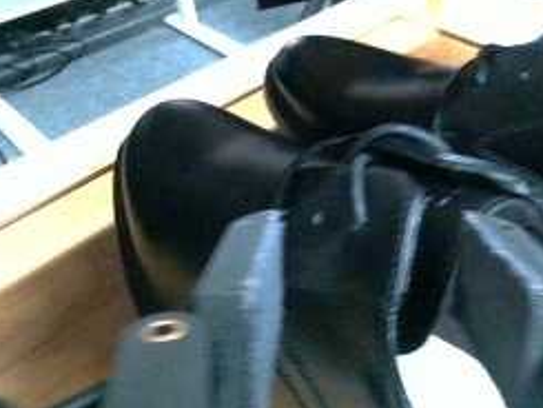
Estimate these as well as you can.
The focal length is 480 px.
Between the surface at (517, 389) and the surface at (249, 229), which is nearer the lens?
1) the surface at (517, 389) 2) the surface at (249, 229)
1
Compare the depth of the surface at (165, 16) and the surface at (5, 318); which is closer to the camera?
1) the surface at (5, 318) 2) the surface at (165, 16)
1
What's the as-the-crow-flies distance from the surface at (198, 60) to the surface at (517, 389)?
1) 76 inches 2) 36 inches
1
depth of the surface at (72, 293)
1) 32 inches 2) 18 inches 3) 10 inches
3
